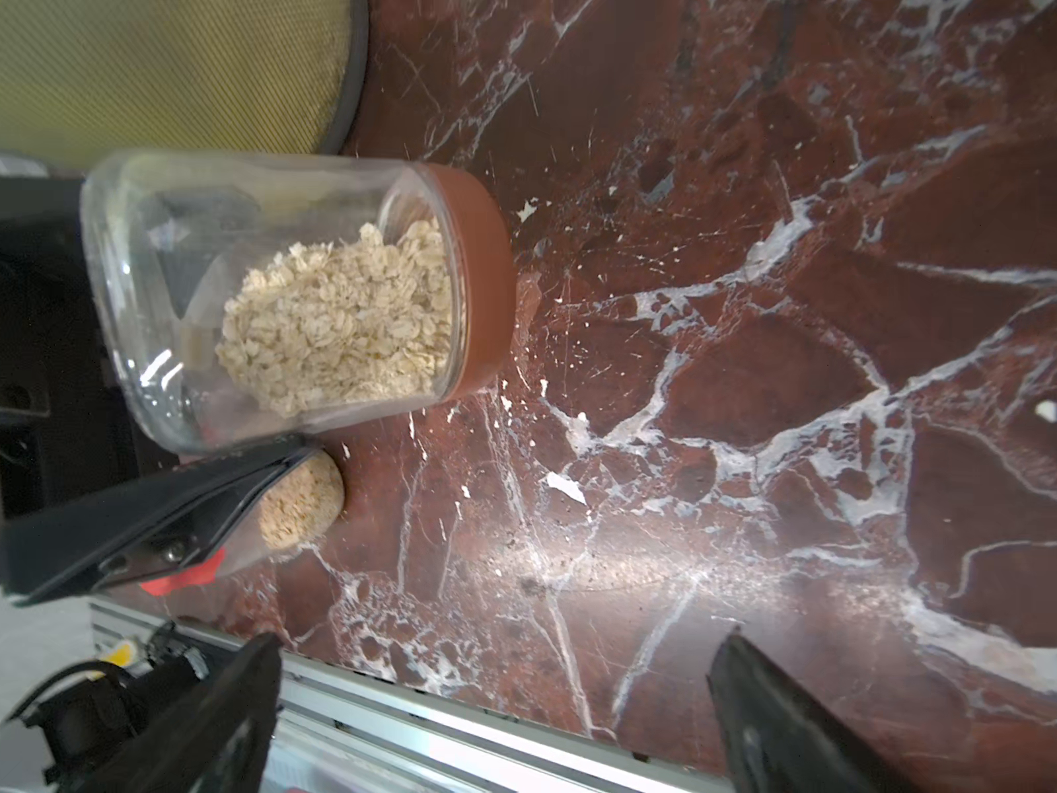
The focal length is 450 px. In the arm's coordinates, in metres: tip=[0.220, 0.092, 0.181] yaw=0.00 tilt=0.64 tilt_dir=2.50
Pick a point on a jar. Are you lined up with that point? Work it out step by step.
Jar: at (307, 342)
Where the gripper would land, going straight down: (660, 471)
Offset right in the image ≈ -0.066 m
Offset up in the image ≈ 0.061 m
Image right, in the arm's axes = (cos(yaw), sin(yaw)) = (cos(0.00), sin(0.00)) = (1.000, 0.000)
Image up, in the arm's axes = (-sin(yaw), cos(yaw)) = (0.000, 1.000)
Move = offset right × image right + offset up × image up = -0.066 × (1.000, 0.000) + 0.061 × (0.000, 1.000) = (-0.066, 0.061) m
Target = tip + move = (0.220, 0.092) + (-0.066, 0.061) = (0.154, 0.153) m
Length of the move = √((-0.066)² + 0.061²) = 0.090 m
Lined up (within 0.02 m)? 0.090 ≥ 0.02, so no
